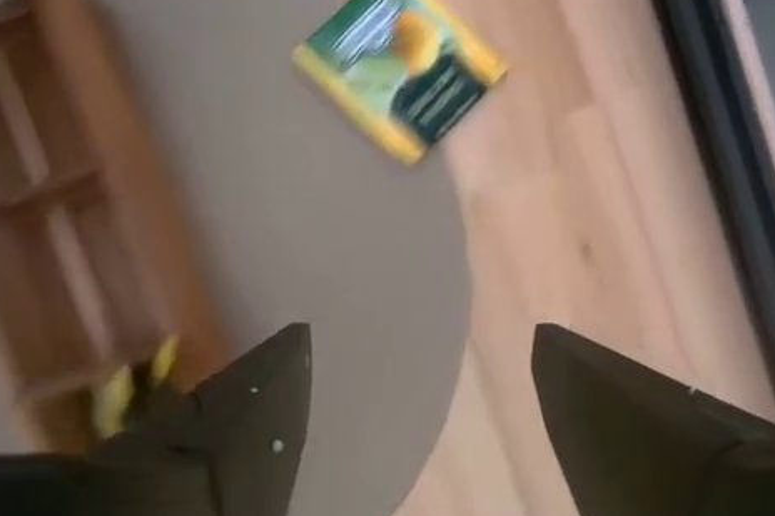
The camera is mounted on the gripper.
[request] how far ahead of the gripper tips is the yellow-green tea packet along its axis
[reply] ~16.6 cm
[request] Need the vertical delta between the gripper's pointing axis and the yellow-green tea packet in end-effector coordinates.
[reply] up: 5.1 cm
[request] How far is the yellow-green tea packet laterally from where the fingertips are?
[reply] left: 0.4 cm
